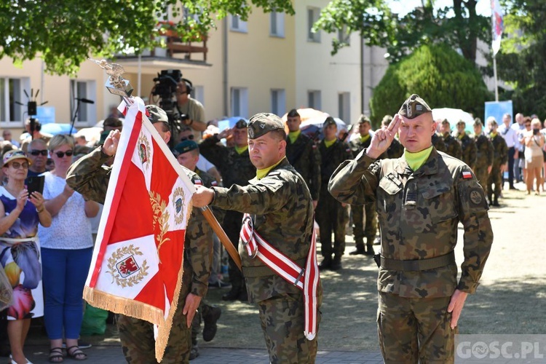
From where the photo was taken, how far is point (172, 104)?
39.4 feet

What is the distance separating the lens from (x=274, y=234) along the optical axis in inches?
233

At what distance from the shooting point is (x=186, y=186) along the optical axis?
5230 millimetres

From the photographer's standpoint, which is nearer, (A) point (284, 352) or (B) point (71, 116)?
(A) point (284, 352)

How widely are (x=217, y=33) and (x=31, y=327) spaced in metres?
26.2

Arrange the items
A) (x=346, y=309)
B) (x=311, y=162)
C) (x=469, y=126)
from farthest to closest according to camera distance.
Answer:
(x=469, y=126), (x=311, y=162), (x=346, y=309)

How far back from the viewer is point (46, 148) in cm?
980

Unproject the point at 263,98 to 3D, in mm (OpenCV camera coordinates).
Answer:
(-412, -3491, 38812)

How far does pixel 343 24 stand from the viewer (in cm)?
3931

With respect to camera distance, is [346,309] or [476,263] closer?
[476,263]

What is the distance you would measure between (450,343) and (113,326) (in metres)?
5.49

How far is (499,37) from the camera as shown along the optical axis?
99.0 feet

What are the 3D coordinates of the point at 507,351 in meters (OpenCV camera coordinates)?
(2.11, 1.53, 8.33)

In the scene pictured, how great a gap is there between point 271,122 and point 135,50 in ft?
29.0

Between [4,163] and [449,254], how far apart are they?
4.48m

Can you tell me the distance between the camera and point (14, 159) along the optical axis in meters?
8.43

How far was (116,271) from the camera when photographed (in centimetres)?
518

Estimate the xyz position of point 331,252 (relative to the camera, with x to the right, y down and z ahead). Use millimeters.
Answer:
(874, 1059, 13828)

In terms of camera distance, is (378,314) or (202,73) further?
(202,73)

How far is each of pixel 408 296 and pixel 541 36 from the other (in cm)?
3972

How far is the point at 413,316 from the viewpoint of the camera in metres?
5.77

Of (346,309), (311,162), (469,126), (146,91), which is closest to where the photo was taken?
(346,309)

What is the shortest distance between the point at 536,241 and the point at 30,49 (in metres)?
9.08
